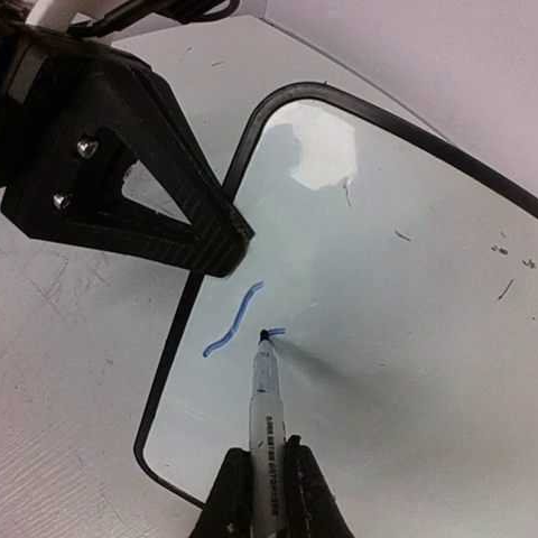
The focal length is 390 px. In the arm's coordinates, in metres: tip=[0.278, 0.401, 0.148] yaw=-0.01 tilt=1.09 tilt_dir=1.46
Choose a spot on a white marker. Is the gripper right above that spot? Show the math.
White marker: pixel (265, 395)
Where the gripper would land: (274, 465)
Gap right in the picture ~ -0.003 m
Gap up in the picture ~ 0.019 m
Picture right, in the arm's axes = (cos(yaw), sin(yaw)) = (cos(-0.01), sin(-0.01)) = (1.000, -0.010)
Picture up, in the arm's axes = (-sin(yaw), cos(yaw)) = (0.010, 1.000)
Move = gap right * picture right + gap up * picture up = -0.003 * (1.000, -0.010) + 0.019 * (0.010, 1.000) = (-0.003, 0.019) m
Goal = tip + move = (0.278, 0.401) + (-0.003, 0.019) = (0.275, 0.420) m
Distance to move = sqrt((-0.003)**2 + 0.019**2) = 0.019 m
Lined up (within 0.02 m)? 0.019 < 0.02, so yes
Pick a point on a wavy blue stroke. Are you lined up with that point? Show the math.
Wavy blue stroke: pixel (237, 323)
Where the gripper would land: (274, 465)
Gap right in the picture ~ -0.010 m
Gap up in the picture ~ 0.052 m
Picture right, in the arm's axes = (cos(yaw), sin(yaw)) = (cos(-0.01), sin(-0.01)) = (1.000, -0.010)
Picture up, in the arm's axes = (-sin(yaw), cos(yaw)) = (0.010, 1.000)
Move = gap right * picture right + gap up * picture up = -0.010 * (1.000, -0.010) + 0.052 * (0.010, 1.000) = (-0.009, 0.052) m
Goal = tip + move = (0.278, 0.401) + (-0.009, 0.052) = (0.269, 0.453) m
Distance to move = sqrt((-0.009)**2 + 0.052**2) = 0.053 m
Lined up (within 0.02 m)? 0.053 >= 0.02, so no
